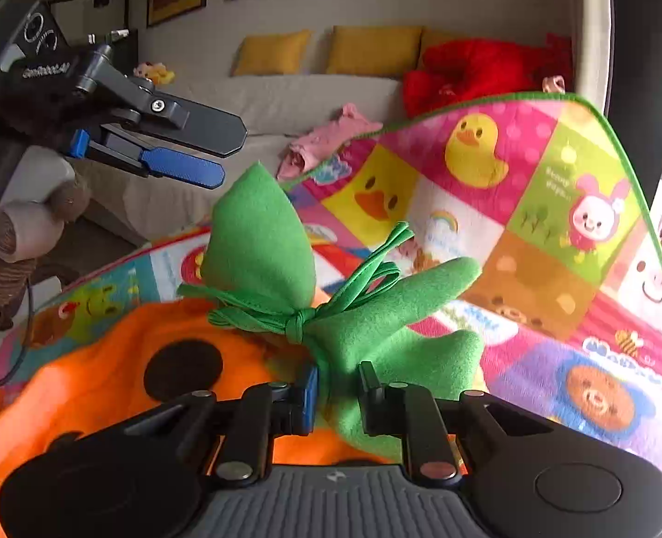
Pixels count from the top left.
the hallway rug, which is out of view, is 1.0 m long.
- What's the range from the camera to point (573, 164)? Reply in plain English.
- The estimated depth of point (573, 164) from the camera is 40.7 cm.
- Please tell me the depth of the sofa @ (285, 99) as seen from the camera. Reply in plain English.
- In this image, the depth of the sofa @ (285, 99) is roughly 136.5 cm.
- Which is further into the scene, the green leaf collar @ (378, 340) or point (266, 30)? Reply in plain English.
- For the green leaf collar @ (378, 340) versus point (266, 30), the deeper object is point (266, 30).
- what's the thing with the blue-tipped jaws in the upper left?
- another robot gripper
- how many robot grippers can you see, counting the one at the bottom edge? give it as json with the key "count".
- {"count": 2}
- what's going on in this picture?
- a black gripper is at a green leaf-shaped fabric piece with tied cords on an orange cloth with black spots, with a colorful cartoon mat and a sofa behind it and another robot gripper at the upper left.
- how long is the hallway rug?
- 1.0 m
